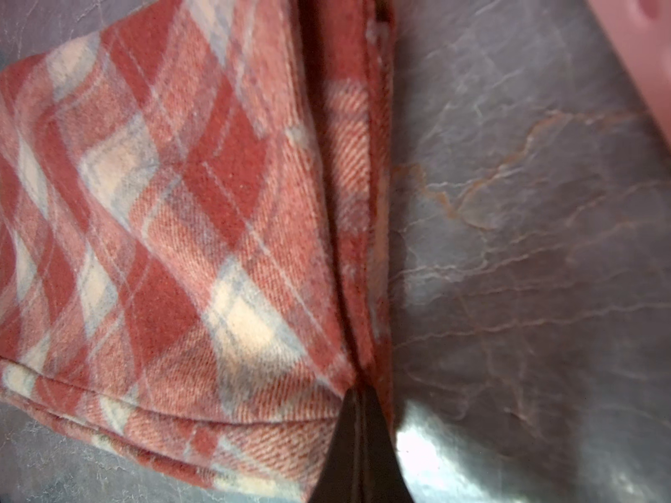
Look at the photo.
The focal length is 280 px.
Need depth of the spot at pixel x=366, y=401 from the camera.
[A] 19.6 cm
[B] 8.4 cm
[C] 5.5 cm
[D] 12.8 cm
[B] 8.4 cm

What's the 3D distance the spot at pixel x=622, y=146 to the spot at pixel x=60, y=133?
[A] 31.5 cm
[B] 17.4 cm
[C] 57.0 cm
[A] 31.5 cm

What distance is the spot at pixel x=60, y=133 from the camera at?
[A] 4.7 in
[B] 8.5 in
[B] 8.5 in

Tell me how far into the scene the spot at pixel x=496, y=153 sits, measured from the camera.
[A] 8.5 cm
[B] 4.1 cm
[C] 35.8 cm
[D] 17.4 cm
[A] 8.5 cm

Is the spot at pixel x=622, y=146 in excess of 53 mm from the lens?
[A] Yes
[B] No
[A] Yes

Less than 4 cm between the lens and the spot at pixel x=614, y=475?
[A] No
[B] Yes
[A] No

